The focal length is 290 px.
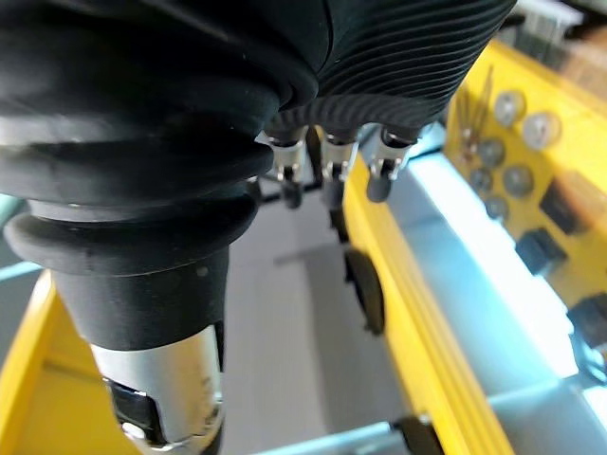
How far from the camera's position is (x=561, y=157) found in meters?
0.57

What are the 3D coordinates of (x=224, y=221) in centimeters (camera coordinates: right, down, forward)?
(-1.7, -0.5, 6.8)

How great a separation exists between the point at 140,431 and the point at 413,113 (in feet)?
0.47

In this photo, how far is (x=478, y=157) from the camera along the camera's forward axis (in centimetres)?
83.0

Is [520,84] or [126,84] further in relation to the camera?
[520,84]

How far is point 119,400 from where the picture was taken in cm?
8.7

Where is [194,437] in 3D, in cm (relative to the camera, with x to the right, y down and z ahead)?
(-3.5, 6.7, 9.8)

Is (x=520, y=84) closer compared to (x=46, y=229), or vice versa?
(x=46, y=229)

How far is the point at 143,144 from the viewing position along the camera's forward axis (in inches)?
1.98

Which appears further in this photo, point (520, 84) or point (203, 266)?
point (520, 84)

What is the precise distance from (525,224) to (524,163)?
15.4cm

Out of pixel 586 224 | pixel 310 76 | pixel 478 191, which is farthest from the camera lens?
pixel 478 191

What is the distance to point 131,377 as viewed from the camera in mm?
83

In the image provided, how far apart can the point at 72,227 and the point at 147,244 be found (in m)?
0.02

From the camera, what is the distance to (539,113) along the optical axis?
0.60 m

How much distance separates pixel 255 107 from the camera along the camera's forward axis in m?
0.06

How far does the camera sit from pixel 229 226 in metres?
0.07

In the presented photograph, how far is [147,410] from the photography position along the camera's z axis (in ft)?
0.29

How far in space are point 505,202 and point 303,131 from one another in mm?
850

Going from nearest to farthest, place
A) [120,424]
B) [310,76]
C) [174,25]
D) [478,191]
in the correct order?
[174,25] → [310,76] → [120,424] → [478,191]

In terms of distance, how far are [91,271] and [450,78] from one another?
113 millimetres

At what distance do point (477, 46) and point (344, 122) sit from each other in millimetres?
43

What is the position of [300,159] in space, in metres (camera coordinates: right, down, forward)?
(0.002, -0.045, 0.162)
